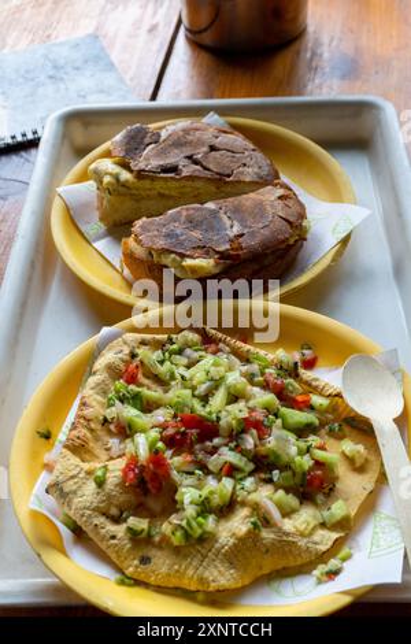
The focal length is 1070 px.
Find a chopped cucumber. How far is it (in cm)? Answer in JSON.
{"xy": [297, 419], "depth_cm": 53.9}
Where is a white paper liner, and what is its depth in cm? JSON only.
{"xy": [270, 588], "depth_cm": 48.7}
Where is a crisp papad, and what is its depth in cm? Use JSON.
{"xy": [232, 528], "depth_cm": 49.6}
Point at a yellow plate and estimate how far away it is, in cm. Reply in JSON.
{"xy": [270, 143], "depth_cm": 74.5}
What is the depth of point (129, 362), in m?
0.570
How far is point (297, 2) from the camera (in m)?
0.834
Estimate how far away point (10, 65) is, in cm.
87.0
